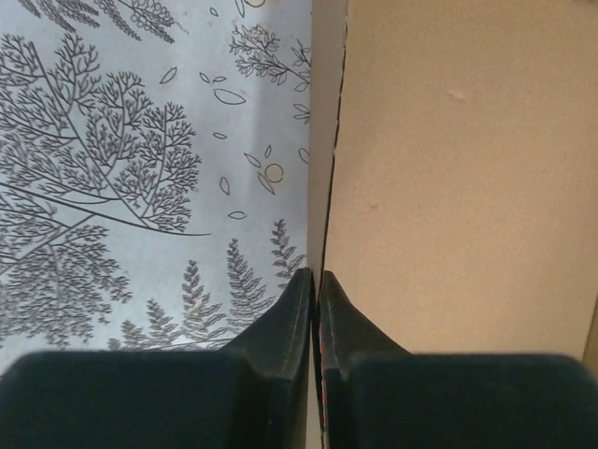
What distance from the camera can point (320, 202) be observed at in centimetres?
16.2

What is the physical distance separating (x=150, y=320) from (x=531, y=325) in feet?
0.584

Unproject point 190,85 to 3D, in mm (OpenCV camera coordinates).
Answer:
(-37, -48, 142)

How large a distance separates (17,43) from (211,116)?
6.0 cm

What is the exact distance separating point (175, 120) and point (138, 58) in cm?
2.2

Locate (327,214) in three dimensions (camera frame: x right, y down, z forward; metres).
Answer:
(0.012, -0.004, 0.163)

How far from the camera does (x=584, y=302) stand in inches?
7.73

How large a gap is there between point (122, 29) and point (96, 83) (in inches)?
0.76

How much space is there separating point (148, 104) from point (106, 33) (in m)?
0.024

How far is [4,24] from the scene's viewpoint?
0.407ft

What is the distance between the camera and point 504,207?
17.4cm

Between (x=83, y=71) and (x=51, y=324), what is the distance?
0.287ft

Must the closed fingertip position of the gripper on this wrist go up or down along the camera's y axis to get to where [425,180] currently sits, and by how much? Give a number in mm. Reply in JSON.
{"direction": "up", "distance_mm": 39}

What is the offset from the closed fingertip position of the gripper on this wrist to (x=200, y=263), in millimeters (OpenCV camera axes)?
(-45, -5, 8)

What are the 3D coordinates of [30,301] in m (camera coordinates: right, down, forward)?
(-0.093, 0.027, 0.143)

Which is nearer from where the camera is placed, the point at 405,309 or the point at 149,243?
the point at 149,243

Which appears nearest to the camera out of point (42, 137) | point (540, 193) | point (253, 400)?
point (253, 400)

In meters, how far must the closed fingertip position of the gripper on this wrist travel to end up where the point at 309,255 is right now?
0.020

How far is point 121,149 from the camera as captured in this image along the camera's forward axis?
14.0 centimetres

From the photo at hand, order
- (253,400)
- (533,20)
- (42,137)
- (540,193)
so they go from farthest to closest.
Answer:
1. (540,193)
2. (533,20)
3. (42,137)
4. (253,400)

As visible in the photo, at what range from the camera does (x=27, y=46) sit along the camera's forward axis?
0.127 m

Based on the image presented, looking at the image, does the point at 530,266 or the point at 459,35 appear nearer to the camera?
the point at 459,35

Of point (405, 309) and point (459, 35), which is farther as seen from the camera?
point (405, 309)

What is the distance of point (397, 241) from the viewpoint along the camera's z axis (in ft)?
0.559

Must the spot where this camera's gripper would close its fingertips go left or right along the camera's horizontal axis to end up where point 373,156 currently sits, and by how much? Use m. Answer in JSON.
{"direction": "right", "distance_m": 0.023}

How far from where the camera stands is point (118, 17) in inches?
5.17

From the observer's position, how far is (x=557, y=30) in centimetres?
15.7
